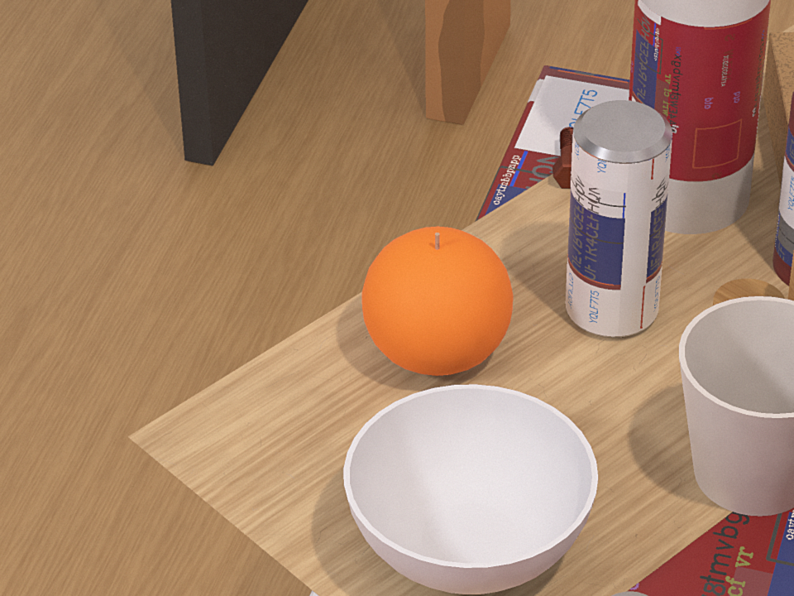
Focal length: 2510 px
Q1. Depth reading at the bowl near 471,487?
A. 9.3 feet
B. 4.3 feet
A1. B

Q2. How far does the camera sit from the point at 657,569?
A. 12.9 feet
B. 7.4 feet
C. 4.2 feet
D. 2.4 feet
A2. C

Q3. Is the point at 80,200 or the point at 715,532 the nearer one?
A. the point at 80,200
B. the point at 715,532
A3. B

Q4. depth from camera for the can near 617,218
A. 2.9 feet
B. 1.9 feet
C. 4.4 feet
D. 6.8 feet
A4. C

